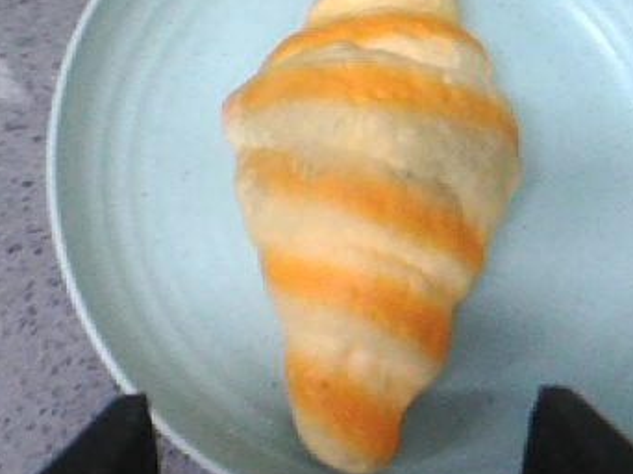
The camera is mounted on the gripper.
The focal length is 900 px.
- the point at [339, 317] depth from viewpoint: 0.232 m
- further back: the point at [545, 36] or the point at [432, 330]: The point at [545, 36]
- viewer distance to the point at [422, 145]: 0.231 m
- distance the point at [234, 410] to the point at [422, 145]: 0.090 m
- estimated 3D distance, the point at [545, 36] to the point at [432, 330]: 0.113 m
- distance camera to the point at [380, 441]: 0.237 m
